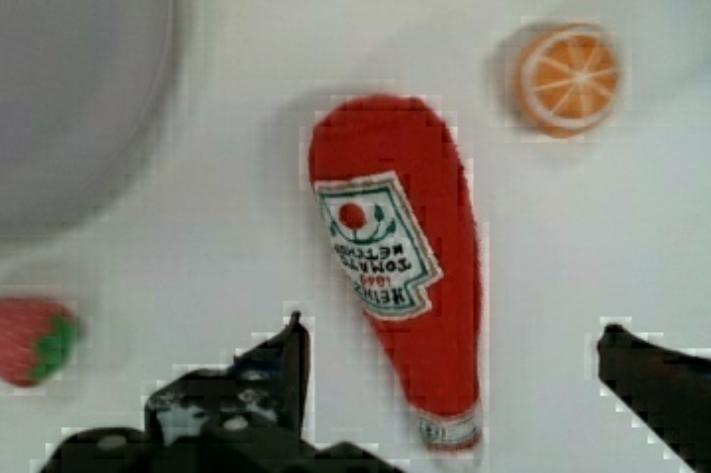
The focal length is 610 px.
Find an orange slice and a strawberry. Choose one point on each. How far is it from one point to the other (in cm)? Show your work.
Orange slice: pixel (567, 80), depth: about 27.9 cm
Strawberry: pixel (16, 343), depth: about 29.1 cm
Difference in the image plane: about 28.4 cm
Depth difference = 29.1 - 27.9 = 1.2 cm
Total distance = sqrt(difference in the image plane^2 + depth difference^2) = sqrt(28.4^2 + 1.2^2) = 28.4 cm
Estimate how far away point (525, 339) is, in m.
0.300
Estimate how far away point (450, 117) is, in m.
0.303
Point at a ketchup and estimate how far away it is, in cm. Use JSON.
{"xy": [405, 297], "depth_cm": 27.7}
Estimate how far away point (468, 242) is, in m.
0.275
